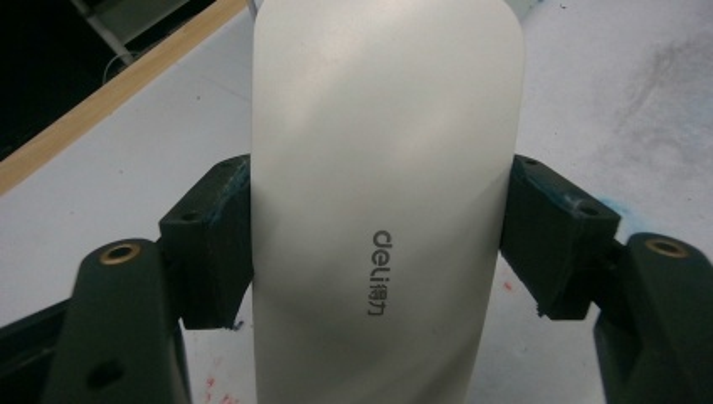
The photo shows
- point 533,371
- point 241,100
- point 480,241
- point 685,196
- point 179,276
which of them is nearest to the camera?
point 179,276

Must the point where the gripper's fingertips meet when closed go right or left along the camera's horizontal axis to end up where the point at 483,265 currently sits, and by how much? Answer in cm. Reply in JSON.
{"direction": "right", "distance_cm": 2.7}

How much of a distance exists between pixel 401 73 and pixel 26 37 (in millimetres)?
1745

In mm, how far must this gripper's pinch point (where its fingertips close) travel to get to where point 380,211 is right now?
24

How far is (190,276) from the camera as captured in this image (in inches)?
2.72

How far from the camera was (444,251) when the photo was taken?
0.087 metres

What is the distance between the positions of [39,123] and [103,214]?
1615mm

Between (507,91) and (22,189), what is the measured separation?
1.310ft

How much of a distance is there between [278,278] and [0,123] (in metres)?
1.887

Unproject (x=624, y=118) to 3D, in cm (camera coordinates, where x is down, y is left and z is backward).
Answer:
(-4.9, -15.8, -21.4)

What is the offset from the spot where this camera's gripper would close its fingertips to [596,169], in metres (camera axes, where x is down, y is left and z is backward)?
(-0.014, -0.128, -0.094)

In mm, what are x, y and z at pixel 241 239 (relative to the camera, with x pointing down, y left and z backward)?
(8, 26, -81)

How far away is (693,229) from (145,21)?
182.9cm

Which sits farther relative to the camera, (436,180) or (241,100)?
(241,100)

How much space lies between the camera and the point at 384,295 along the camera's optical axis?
0.286 feet

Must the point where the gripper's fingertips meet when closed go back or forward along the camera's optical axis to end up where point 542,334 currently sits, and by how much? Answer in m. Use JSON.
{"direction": "forward", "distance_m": 0.058}

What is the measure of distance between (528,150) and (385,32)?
0.549 ft

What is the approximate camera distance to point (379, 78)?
0.269 feet

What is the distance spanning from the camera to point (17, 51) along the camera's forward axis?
127.6 centimetres

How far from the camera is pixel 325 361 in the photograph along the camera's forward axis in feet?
0.296

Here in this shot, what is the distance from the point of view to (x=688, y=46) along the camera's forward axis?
230 millimetres

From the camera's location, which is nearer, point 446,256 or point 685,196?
point 446,256

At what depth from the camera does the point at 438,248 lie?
87mm

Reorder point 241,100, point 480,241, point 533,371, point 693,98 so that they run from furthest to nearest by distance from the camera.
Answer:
point 241,100, point 693,98, point 533,371, point 480,241

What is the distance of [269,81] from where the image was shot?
0.267 ft

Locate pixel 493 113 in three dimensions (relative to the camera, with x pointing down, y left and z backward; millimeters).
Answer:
(-21, -32, -84)
